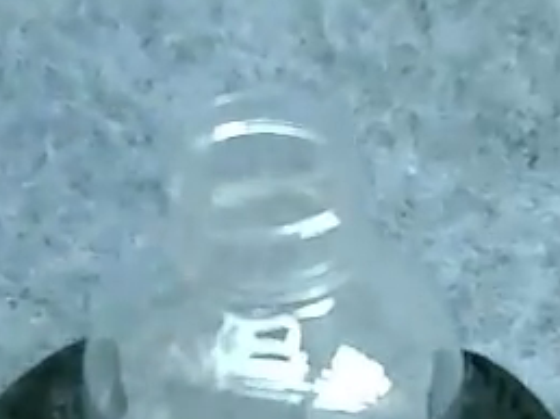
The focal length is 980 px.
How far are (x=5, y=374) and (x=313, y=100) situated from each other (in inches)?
2.51

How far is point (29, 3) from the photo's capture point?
5.58 inches

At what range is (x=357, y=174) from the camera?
0.147 m

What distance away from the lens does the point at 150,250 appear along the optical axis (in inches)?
5.81

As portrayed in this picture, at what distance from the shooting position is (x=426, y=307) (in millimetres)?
148

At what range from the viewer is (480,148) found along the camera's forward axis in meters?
0.150

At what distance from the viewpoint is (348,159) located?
14.7 centimetres

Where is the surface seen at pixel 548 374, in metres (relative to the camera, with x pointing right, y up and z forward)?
(0.044, -0.027, 0.158)

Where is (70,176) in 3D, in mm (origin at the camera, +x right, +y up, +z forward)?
(-31, 5, 147)

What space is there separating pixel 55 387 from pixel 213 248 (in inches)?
1.24

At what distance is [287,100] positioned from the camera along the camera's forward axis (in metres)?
0.146

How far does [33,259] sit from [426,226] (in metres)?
0.061

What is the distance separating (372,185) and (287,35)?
2.6 cm

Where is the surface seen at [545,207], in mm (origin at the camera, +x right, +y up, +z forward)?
(42, 0, 153)

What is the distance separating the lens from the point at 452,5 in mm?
146

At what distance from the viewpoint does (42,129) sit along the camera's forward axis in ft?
0.475
